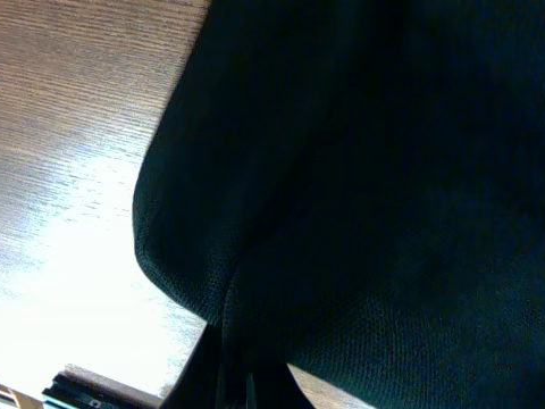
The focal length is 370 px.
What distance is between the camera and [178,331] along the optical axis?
9.75 inches

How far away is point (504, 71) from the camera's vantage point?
13.7 cm

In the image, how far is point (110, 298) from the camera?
0.25 metres

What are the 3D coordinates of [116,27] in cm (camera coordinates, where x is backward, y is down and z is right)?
(-16.4, -8.2, -7.2)

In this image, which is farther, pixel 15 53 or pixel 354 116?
pixel 15 53

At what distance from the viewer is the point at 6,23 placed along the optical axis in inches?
6.86

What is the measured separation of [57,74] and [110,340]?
7.66 inches

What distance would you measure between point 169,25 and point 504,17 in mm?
127

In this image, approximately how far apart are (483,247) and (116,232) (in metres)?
0.19

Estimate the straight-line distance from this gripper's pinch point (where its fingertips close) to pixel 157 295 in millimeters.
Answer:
159

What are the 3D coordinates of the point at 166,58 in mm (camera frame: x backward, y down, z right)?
(-165, -67, -49)

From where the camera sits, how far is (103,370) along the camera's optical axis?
0.29m

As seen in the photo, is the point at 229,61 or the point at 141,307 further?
the point at 141,307

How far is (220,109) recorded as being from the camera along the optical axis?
0.495 feet

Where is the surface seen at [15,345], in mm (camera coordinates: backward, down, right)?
(-312, 128, -233)

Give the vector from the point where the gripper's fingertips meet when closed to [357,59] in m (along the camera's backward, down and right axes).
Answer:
(-0.051, -0.090, 0.042)

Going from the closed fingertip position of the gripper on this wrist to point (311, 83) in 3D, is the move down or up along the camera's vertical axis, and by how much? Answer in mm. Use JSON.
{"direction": "up", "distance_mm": 82}

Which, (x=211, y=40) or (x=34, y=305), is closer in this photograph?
(x=211, y=40)

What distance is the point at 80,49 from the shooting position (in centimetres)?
17.2

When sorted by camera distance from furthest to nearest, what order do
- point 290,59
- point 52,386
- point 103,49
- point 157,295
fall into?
point 52,386, point 157,295, point 103,49, point 290,59

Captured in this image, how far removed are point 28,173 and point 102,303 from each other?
10.3 centimetres

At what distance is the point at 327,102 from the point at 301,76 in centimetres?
1.5

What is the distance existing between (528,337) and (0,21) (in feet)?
0.95

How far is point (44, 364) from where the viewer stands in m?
0.31

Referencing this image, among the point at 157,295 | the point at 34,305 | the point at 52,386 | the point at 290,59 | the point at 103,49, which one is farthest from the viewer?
the point at 52,386

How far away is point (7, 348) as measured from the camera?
31.7cm

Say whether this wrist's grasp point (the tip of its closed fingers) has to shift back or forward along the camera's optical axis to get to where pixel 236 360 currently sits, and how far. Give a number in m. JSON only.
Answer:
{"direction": "back", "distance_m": 0.021}
